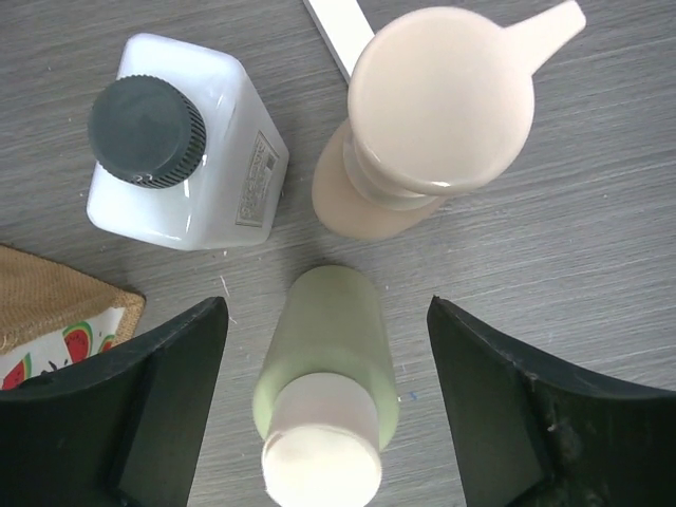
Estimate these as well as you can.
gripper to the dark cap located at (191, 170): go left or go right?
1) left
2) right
1
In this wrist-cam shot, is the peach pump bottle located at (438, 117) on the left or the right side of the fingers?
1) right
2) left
1
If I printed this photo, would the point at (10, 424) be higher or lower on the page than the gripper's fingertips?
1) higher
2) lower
2
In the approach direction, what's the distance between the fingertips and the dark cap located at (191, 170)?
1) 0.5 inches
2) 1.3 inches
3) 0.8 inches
2
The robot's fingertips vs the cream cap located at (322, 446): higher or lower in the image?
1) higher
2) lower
1
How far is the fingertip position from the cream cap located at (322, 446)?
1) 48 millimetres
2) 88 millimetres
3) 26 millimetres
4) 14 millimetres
1
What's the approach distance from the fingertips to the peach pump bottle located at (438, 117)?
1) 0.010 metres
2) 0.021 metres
1
